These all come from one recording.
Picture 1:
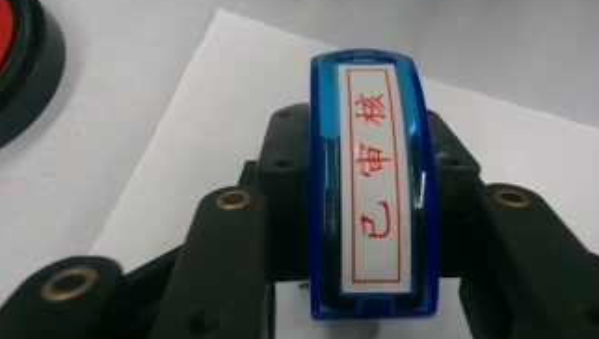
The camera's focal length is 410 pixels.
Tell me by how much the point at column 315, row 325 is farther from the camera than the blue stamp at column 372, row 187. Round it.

About 3cm.

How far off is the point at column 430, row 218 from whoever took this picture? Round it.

About 7cm.

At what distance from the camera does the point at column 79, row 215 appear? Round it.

About 12cm.

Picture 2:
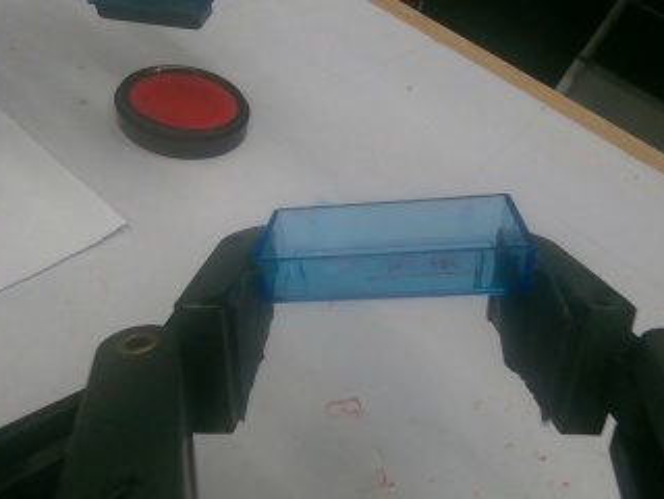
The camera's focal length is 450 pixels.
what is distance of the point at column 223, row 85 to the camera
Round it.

About 26cm.

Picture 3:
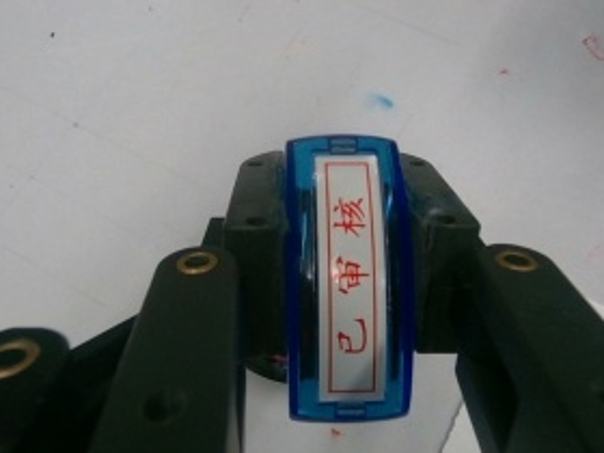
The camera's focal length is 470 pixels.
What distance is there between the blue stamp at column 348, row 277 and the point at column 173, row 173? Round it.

About 13cm.

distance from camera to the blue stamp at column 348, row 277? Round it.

About 9cm.

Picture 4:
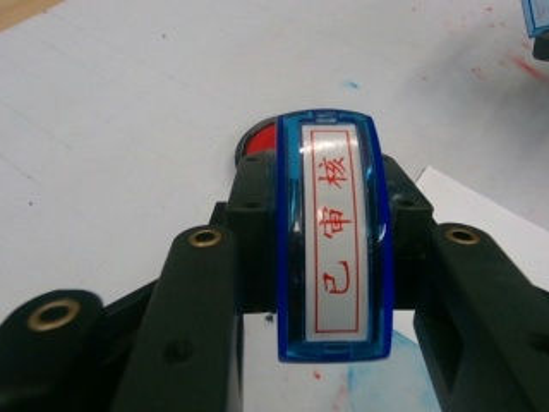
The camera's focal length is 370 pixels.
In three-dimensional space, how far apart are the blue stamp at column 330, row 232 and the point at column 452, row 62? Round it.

About 28cm.

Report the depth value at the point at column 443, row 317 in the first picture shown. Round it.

About 10cm.

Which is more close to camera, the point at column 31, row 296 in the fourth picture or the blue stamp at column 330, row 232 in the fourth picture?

The blue stamp at column 330, row 232 in the fourth picture.

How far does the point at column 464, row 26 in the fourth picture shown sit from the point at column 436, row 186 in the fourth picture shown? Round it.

About 19cm.

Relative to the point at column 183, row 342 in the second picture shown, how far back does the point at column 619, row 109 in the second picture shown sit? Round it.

About 133cm.

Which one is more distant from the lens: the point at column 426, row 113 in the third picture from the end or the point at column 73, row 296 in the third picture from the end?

The point at column 426, row 113 in the third picture from the end.

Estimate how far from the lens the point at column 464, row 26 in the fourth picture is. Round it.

About 32cm.

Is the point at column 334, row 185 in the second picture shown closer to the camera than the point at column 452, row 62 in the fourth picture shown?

Yes.

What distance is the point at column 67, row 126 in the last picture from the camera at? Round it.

About 26cm.

